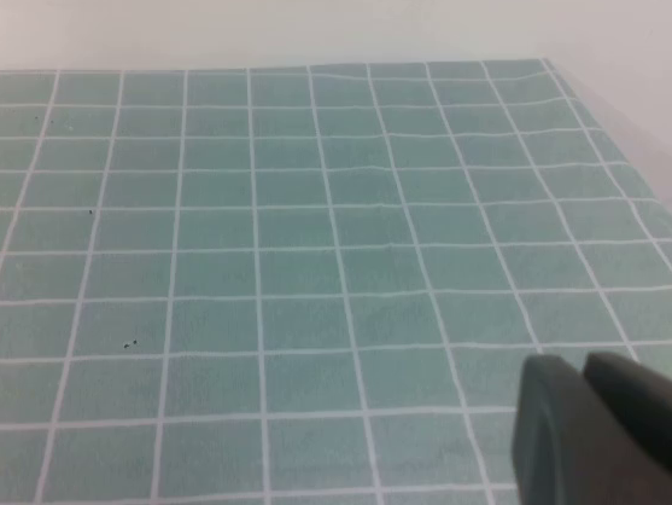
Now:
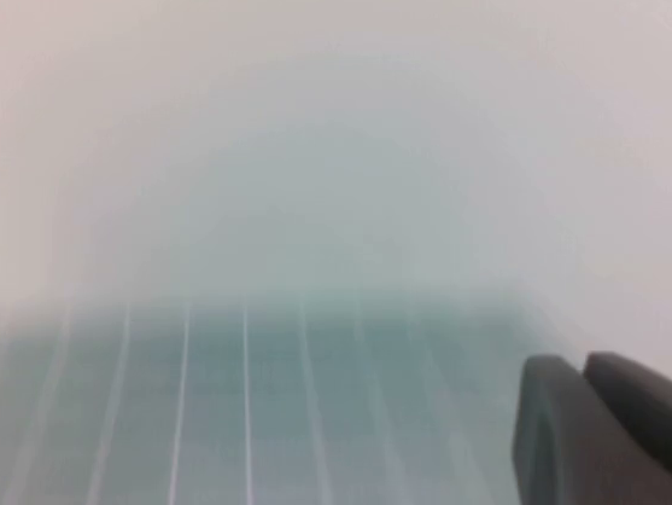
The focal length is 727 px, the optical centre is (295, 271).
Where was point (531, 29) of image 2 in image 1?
out of view
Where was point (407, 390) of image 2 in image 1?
[427, 120]
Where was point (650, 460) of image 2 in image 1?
on the gripper
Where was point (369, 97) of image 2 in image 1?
out of view
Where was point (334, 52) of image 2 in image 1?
out of view
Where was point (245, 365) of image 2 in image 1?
[254, 92]
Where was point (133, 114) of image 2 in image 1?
out of view
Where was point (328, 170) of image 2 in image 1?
out of view
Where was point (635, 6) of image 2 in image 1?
out of view
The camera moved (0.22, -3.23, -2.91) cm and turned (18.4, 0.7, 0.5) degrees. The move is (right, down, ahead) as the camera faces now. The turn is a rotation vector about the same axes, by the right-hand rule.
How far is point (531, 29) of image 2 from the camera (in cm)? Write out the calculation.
Match in image 1: out of view, so can't triangulate
Estimated depth ≈ 51.9 cm
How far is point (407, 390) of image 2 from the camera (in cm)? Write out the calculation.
Match in image 1: (427, 120)
Lens distortion: small
With the camera's turn undone = (427, 120) rotated by (-18.4, -0.7, -0.5) degrees = (416, 355)
Shift in y = 355 − 390 = -35 px
Pixels from centre = 355 − 271 = 84 px
Depth = (focal length × move down − pixels from centre × move ahead) / shift = (727 × (-3.23) − 84 × (-2.91)) / (-35) = (-2348.21 − (-244.44)) / (-35) = -2103.77 / (-35) = 60.1 cm
